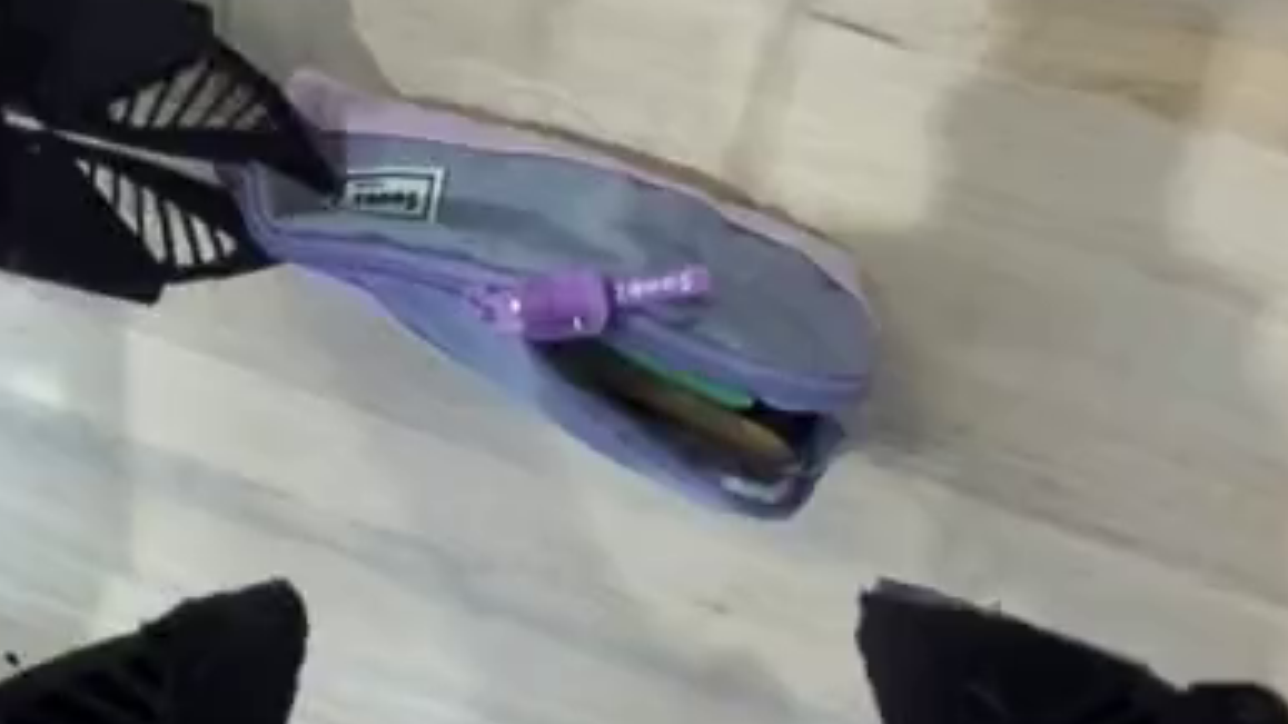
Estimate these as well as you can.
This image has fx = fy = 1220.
### Does the bag measure less than 40 millimetres from side to side?
A) No
B) Yes
A

### How far is the bag from me, looking through this camera?
A) 353 millimetres
B) 646 millimetres
A

### How long is the bag from one end to the other?
A) 172 millimetres
B) 116 millimetres
A

